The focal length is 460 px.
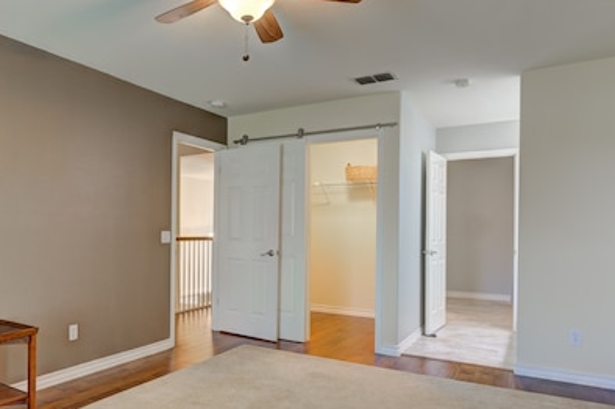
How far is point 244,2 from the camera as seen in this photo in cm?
227

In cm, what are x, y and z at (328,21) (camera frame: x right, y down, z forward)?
(12, -116, 307)

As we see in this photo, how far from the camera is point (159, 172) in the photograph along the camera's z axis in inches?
176

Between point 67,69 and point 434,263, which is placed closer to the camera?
point 67,69

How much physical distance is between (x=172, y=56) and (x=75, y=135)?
1015 mm

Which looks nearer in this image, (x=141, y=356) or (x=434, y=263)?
(x=141, y=356)

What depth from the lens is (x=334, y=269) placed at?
6911 millimetres

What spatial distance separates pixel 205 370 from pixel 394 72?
298 centimetres

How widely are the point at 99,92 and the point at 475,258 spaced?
705 centimetres

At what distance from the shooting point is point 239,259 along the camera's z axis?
205 inches

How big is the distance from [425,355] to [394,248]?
1.08 meters

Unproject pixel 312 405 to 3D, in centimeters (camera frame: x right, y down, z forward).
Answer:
(3, 137, 310)

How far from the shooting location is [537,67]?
4.11 meters

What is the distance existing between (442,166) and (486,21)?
9.32ft

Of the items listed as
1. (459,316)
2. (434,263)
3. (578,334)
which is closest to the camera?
(578,334)

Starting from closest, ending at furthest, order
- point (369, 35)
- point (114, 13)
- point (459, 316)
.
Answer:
1. point (114, 13)
2. point (369, 35)
3. point (459, 316)

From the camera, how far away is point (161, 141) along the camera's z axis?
450 centimetres

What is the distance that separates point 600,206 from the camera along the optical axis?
3898 mm

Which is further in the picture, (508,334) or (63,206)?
(508,334)

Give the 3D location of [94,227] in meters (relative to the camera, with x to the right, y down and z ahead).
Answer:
(-1.81, 0.19, 3.73)

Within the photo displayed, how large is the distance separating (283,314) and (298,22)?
3.10 metres

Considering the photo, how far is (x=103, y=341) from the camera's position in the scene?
3.76 metres

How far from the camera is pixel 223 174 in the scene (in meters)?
5.36
